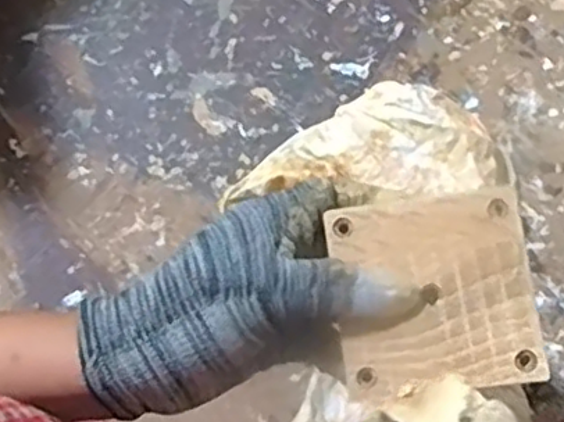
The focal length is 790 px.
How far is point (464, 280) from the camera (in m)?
0.329
